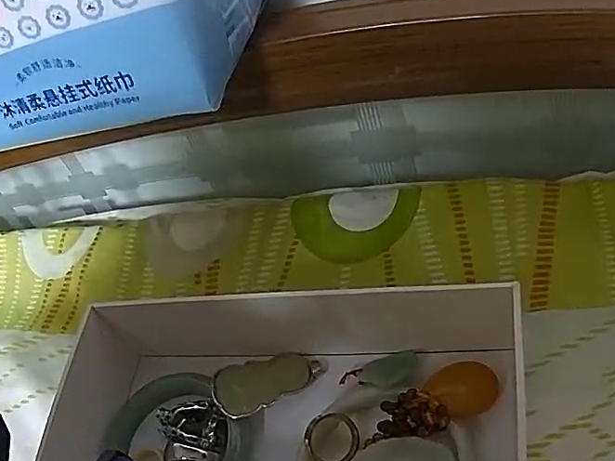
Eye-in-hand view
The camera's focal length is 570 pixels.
Q1. To tow the amber stone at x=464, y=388 closer to the centre of the photo, which side of it should the rope be tied to, right or left?
A1. left

Q2. Which image half, left or right, should the arm drop a lid in so it is on the other side from the amber stone?
A2. left

